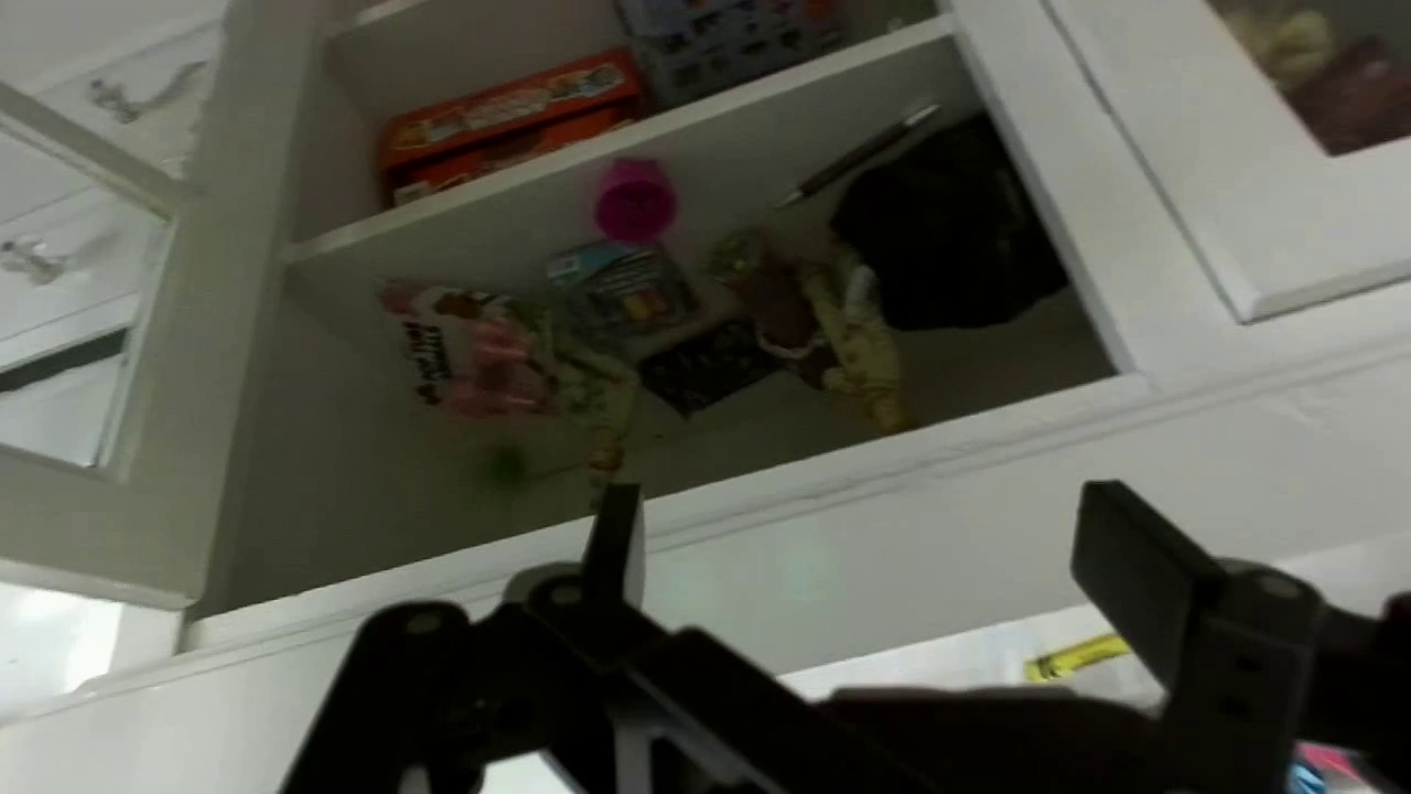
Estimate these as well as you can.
Q1. the pink cup, width
In cm, please. Answer in a sentence.
A1. That'd be about 5.6cm.

Q2. what depth is the pink cup at
In cm, please. Tell me briefly.
A2. About 56.9cm.

